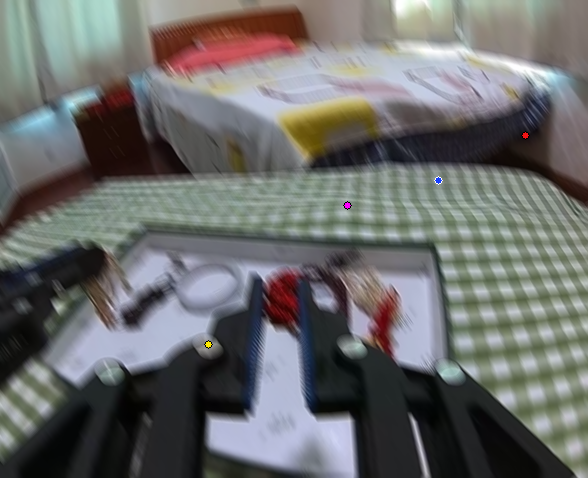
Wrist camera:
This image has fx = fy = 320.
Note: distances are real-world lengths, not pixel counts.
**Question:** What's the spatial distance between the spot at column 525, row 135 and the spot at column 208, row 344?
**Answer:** about 1.799 m

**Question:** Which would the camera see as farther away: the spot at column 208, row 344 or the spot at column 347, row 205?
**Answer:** the spot at column 347, row 205

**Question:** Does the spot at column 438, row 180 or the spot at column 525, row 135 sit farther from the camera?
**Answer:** the spot at column 525, row 135

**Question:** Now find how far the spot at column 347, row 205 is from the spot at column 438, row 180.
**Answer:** about 0.188 m

